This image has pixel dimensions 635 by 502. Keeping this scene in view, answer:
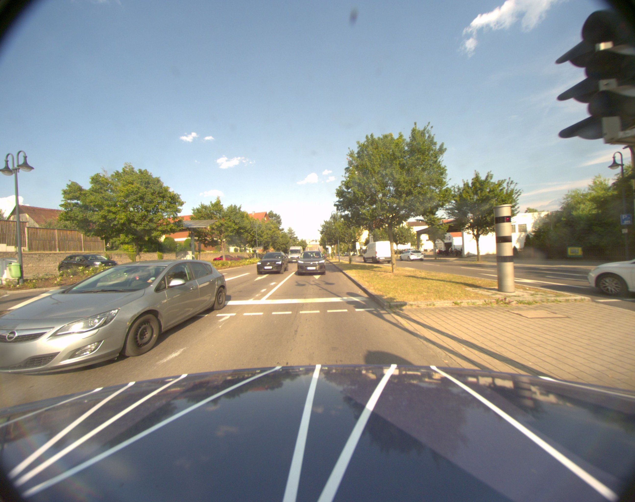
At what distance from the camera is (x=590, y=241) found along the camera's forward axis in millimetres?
15899

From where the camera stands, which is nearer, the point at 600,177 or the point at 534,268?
the point at 534,268

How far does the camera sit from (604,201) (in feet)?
52.4

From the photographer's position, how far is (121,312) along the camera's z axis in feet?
10.8

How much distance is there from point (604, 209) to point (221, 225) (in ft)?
115

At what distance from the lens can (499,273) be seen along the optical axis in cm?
684

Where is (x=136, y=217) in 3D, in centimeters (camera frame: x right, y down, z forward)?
(-1235, -246, 1513)

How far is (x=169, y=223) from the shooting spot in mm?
16696

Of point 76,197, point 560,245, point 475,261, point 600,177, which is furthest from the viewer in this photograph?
point 600,177

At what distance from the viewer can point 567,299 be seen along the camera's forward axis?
20.1ft

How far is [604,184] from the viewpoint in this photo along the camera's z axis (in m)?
23.6

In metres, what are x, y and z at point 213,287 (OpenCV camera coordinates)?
(-2.78, 0.89, 5.87)

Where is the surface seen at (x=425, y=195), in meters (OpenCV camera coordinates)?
(4.66, -2.55, 9.77)

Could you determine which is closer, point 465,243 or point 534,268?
point 534,268

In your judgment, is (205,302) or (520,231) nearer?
(205,302)

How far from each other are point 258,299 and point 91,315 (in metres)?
5.11

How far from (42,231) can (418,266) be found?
37.4 metres

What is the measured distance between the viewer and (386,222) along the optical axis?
40.7 feet

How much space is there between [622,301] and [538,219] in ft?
95.4

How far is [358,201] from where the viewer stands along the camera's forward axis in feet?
36.7

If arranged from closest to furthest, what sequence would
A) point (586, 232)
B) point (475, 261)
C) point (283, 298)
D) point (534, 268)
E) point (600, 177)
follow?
point (283, 298), point (534, 268), point (586, 232), point (475, 261), point (600, 177)

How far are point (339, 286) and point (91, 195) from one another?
17.4 m

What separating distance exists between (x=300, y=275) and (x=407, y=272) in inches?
269
